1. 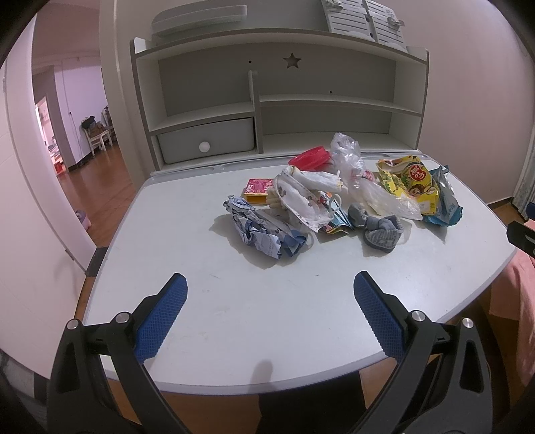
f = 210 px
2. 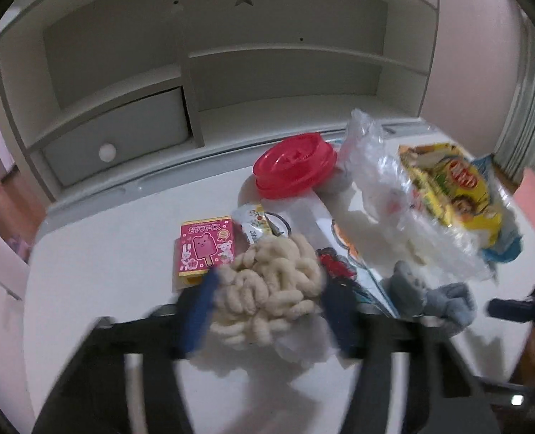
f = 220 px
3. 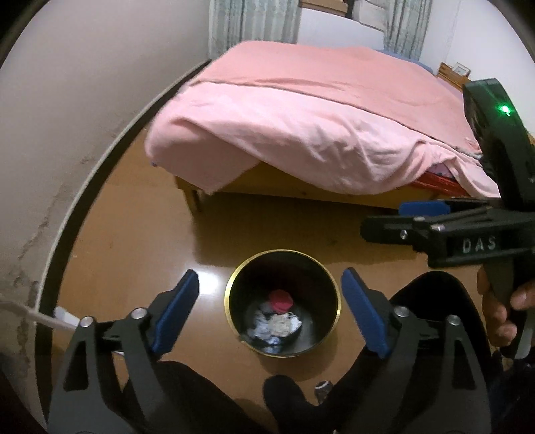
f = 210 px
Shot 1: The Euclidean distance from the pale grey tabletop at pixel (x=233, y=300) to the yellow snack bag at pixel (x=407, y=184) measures 34.3 cm.
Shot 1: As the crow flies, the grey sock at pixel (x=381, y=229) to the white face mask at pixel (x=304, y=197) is 10.3 cm.
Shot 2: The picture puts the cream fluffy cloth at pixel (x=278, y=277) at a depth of 10.3 cm.
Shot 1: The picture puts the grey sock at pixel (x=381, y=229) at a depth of 21.9 cm.
